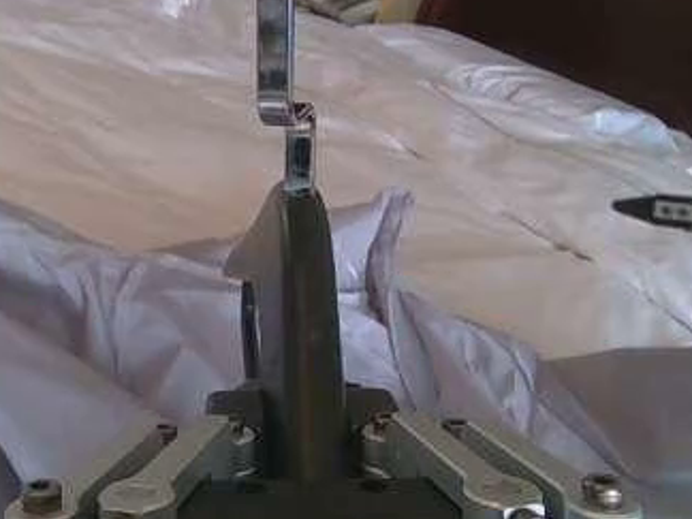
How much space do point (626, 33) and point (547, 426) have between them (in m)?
1.761

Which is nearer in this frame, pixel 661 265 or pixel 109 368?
pixel 109 368

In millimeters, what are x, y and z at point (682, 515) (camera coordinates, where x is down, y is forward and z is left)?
(151, 529, -197)

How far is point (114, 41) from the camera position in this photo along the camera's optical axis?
1.270 metres

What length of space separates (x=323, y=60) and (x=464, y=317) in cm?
83.6

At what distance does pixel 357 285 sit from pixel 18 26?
760mm

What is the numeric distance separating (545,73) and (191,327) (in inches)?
72.87

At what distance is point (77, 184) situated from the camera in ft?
2.308

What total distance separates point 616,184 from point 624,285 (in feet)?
0.829

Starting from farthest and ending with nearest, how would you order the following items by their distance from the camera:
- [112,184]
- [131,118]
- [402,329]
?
[131,118], [112,184], [402,329]

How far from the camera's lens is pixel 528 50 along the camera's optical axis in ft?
7.728

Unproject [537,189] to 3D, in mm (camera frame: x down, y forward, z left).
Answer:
(-93, 1122, -245)

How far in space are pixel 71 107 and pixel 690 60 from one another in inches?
64.00

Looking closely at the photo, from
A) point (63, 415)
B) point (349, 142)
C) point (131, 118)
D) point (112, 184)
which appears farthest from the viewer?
point (349, 142)

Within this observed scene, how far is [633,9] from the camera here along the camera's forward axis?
7.026 feet

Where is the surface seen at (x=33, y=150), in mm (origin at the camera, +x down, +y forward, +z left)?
(-97, 724, 280)

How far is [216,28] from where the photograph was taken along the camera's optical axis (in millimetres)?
1707

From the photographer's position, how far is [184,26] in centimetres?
169.4

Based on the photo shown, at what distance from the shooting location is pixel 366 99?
1.347 m

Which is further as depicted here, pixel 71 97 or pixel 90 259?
pixel 71 97

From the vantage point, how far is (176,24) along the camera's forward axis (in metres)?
1.699

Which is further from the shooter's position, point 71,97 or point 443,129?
point 443,129

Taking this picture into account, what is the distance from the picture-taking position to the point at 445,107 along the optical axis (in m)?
1.327
